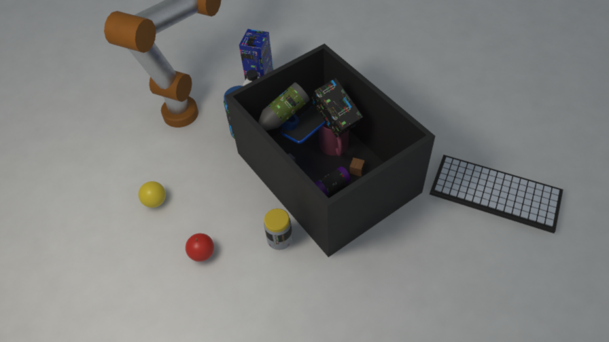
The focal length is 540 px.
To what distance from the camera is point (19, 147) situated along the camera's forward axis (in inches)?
59.56

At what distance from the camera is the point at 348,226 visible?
4.003 feet

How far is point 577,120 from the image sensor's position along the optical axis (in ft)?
4.87

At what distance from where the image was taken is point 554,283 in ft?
3.94

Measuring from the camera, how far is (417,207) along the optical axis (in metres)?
1.34

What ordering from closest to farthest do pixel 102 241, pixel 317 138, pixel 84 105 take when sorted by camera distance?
pixel 102 241 < pixel 317 138 < pixel 84 105

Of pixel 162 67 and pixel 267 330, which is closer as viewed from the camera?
pixel 267 330

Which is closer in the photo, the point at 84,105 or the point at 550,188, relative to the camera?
the point at 550,188

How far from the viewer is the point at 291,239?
127.5cm

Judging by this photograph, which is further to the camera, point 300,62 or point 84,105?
point 84,105

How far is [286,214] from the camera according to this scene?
1228mm

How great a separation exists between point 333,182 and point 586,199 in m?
0.62

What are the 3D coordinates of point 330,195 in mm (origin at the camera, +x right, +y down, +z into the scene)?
(66, 61, 1367)

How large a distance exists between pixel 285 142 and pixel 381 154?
265 mm

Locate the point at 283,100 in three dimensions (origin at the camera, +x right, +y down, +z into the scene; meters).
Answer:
(-0.051, -0.169, 1.285)

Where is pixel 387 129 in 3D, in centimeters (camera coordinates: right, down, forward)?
(20.3, -10.2, 131.7)

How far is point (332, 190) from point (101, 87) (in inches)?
31.96

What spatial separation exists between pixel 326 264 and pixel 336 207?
19.9 centimetres

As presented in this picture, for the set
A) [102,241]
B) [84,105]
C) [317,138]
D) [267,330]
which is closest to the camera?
[267,330]

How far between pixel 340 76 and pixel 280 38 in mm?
449

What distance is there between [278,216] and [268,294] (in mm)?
178

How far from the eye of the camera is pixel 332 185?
1338mm

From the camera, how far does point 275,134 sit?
1.49 metres
